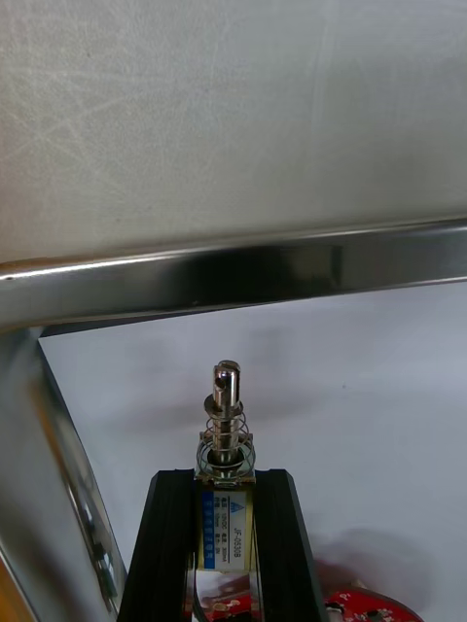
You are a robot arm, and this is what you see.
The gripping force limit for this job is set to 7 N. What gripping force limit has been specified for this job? The specified gripping force limit is 7 N.
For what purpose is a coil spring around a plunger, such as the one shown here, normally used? Returning the plunger to position
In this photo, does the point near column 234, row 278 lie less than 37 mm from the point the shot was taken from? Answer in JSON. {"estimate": false}
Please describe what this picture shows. A small metal device with a spring-loaded plunger and a printed label is held between two black gripper fingers above a white surface, with shiny metal edging and a scratched panel beyond it and red items at the bottom edge.
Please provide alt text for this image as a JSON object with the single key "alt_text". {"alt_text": "Black gripper fingers around a small labelled device with a metal plunger and spring, near a shiny metal frame"}
